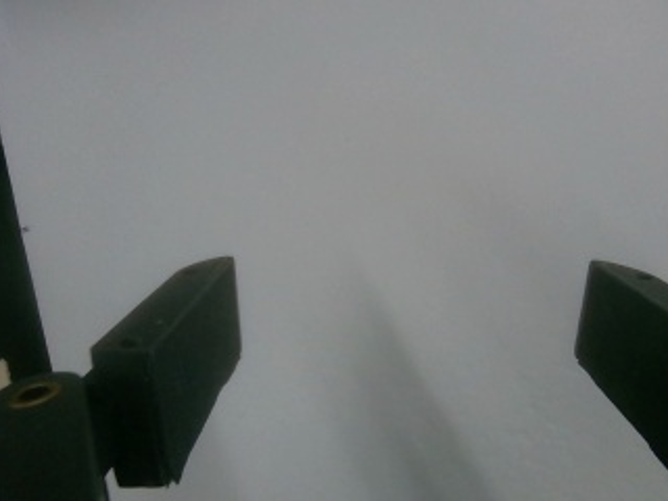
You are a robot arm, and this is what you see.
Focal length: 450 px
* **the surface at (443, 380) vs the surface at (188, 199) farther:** surface at (188, 199)
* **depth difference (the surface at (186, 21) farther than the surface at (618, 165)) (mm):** 68
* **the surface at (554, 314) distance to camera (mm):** 167
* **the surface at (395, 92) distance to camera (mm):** 234
